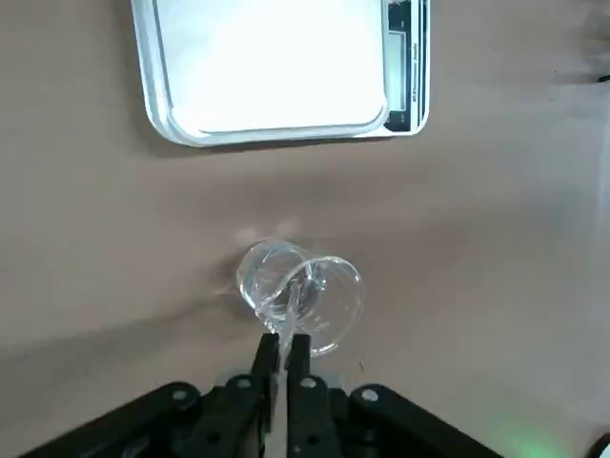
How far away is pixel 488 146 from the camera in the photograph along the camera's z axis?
352 mm

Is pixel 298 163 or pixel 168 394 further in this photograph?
pixel 298 163

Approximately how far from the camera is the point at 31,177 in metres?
0.194

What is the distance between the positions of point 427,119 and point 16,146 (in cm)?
28.4

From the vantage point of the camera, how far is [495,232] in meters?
0.377

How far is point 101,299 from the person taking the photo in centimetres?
21.8

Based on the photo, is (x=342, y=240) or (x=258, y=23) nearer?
(x=258, y=23)

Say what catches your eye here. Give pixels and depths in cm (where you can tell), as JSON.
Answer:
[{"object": "small beaker", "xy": [300, 295]}, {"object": "balance", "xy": [281, 70], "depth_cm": 21.0}]

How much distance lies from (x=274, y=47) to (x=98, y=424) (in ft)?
0.636

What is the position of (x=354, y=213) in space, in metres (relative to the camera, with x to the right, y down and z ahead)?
(0.037, -0.017, 0.292)

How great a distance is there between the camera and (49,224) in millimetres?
200

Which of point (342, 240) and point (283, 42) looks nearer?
point (283, 42)

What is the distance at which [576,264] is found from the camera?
1.513 feet

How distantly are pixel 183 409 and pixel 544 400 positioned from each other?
54.0 cm

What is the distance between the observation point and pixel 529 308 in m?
0.428

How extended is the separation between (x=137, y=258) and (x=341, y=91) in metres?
0.162

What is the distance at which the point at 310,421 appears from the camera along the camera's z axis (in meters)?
0.085

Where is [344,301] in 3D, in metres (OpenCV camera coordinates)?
(0.027, 0.047, 0.263)
